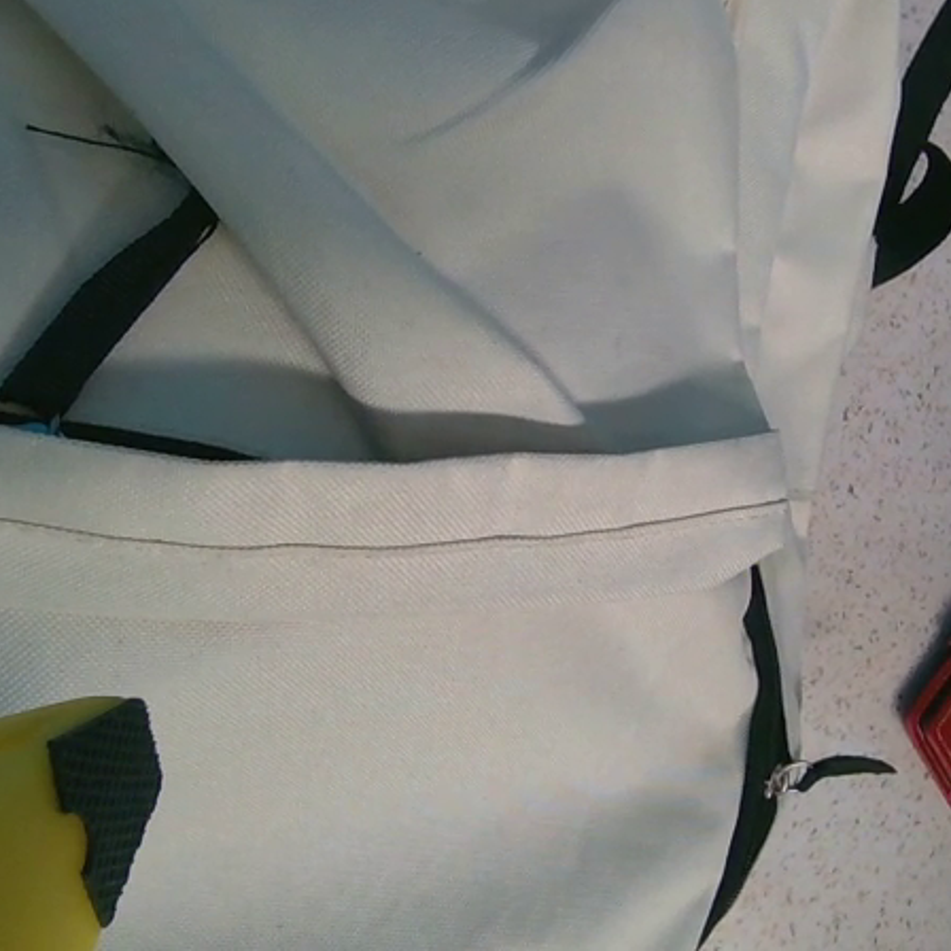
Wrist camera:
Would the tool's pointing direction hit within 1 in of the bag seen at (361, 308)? no
